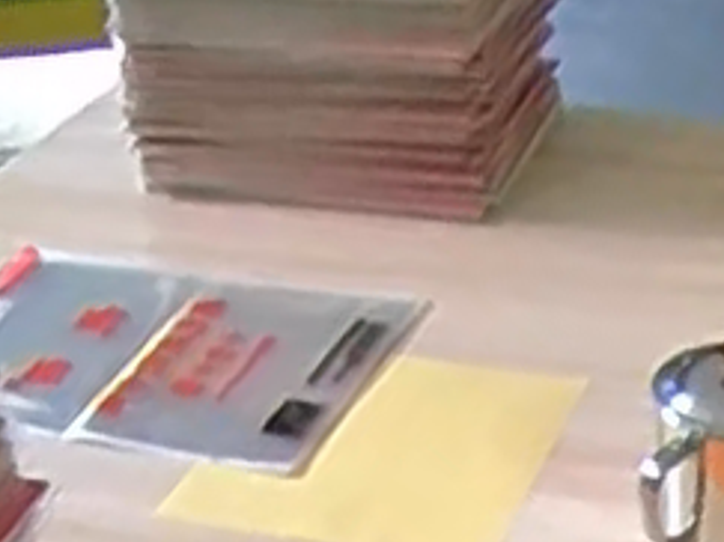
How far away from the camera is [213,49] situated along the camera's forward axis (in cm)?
126.5

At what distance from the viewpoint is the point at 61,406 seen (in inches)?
43.19

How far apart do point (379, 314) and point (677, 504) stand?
30.5cm

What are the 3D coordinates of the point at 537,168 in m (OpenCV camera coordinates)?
(0.134, -0.078, 1.330)

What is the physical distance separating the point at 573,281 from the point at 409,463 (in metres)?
0.216

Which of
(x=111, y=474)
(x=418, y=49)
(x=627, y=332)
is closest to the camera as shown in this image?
(x=111, y=474)

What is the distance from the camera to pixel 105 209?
1280 millimetres

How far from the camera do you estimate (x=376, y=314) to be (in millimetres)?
1149

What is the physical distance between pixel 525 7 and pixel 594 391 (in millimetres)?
383

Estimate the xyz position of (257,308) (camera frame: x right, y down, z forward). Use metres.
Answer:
(-0.070, 0.025, 1.166)

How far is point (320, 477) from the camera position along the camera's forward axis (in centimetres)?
101.2

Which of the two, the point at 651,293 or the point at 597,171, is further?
the point at 597,171

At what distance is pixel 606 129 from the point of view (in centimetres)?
139.9

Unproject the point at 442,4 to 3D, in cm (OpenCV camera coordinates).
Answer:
(5.7, -18.9, 123.8)

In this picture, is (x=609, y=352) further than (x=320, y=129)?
No

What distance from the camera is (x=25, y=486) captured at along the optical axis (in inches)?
23.23

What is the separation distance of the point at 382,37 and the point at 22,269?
0.305m

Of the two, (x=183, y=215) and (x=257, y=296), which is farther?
(x=183, y=215)

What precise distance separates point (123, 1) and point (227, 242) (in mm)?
193

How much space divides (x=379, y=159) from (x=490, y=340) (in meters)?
0.209

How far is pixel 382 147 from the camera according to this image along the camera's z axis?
127.0cm

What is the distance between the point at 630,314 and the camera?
1141mm

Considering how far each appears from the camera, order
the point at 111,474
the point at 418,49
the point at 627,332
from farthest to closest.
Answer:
the point at 418,49 > the point at 627,332 > the point at 111,474
